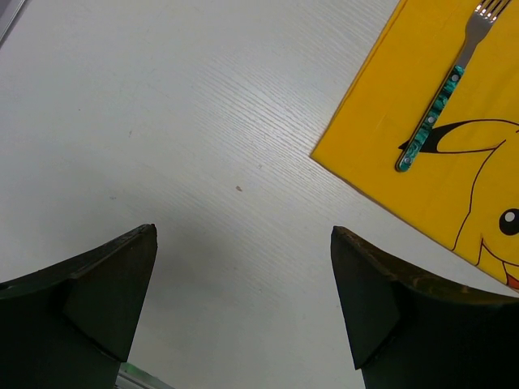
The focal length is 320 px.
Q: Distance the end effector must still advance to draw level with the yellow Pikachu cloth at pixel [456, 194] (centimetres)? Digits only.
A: 12.9
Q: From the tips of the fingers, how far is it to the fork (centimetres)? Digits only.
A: 34.3
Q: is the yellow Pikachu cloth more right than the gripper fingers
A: Yep.
